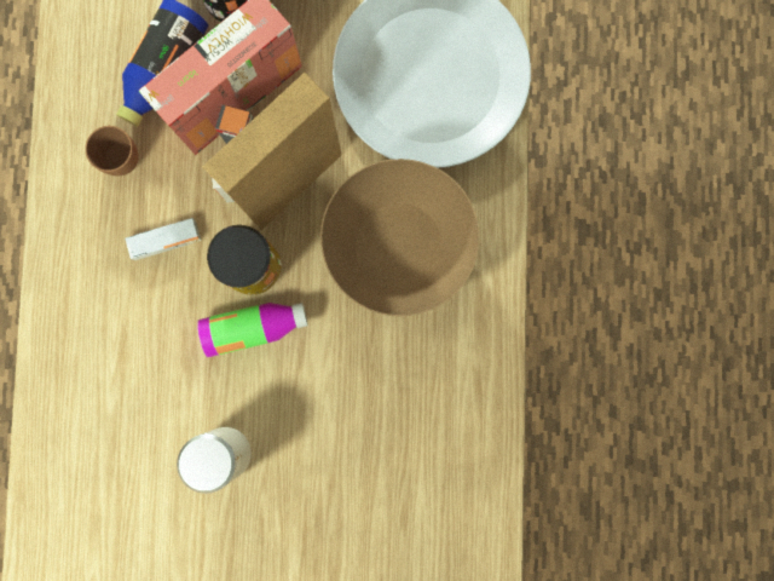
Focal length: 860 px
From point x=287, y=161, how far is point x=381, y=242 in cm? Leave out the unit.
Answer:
21
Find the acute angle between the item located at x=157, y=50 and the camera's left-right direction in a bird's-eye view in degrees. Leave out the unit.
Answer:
63
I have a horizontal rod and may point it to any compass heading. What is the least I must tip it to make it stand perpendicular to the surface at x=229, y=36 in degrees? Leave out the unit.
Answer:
90
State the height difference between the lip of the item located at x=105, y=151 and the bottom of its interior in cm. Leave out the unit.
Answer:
5
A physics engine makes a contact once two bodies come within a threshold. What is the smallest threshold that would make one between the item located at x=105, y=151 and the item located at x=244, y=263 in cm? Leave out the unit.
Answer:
15
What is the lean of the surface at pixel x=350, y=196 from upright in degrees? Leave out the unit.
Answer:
24
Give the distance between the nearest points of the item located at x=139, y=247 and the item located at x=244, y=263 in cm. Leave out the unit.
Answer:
4
